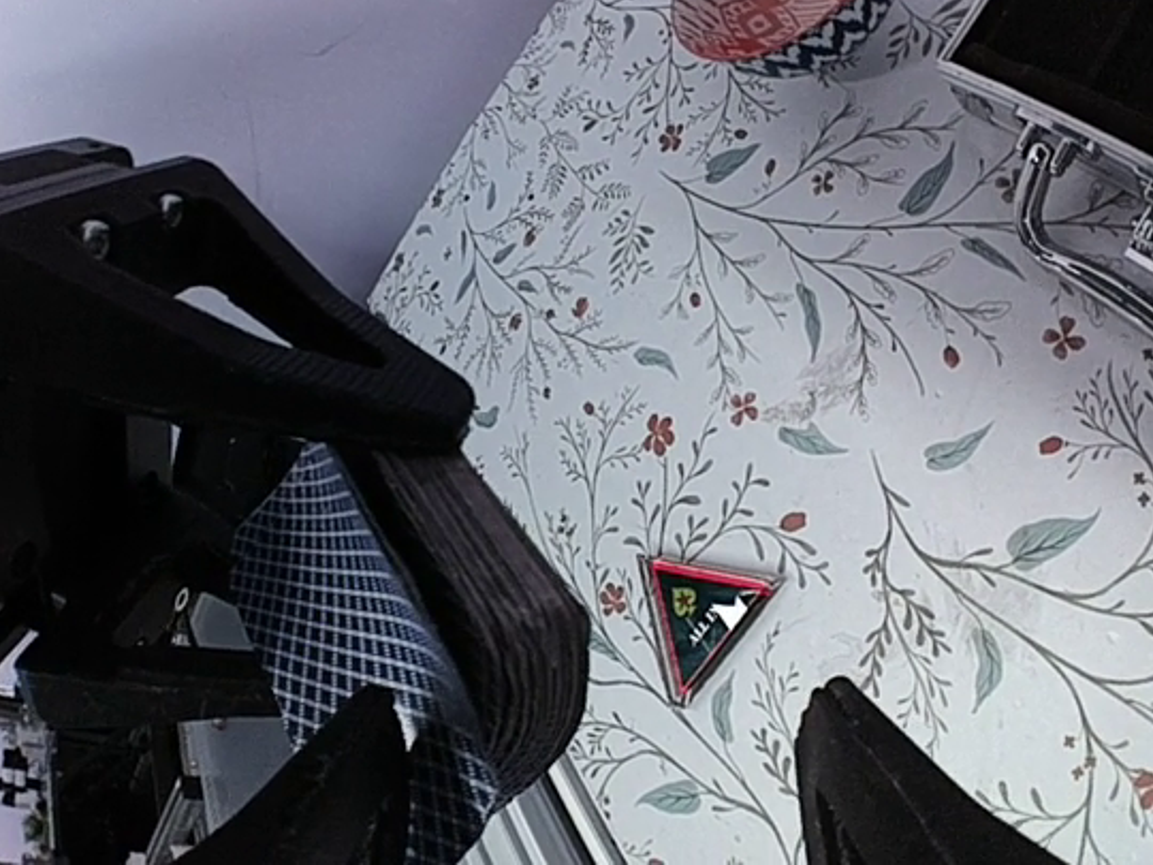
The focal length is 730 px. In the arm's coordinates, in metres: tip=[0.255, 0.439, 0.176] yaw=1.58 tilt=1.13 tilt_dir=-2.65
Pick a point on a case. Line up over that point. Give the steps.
Case: at (1124, 63)
Going straight down, the gripper lands at: (602, 721)
Offset right in the image ~ 0.119 m
Offset up in the image ~ 0.177 m
Image right, in the arm's axes = (cos(yaw), sin(yaw)) = (cos(1.58), sin(1.58)) = (-0.009, 1.000)
Image up, in the arm's axes = (-sin(yaw), cos(yaw)) = (-1.000, -0.009)
Move = offset right * image right + offset up * image up = 0.119 * (-0.009, 1.000) + 0.177 * (-1.000, -0.009) = (-0.178, 0.117) m
Target = tip + move = (0.255, 0.439) + (-0.178, 0.117) = (0.077, 0.556) m
Distance to move = sqrt((-0.178)**2 + 0.117**2) = 0.213 m
Lined up already (within 0.02 m)? 0.213 >= 0.02, so no
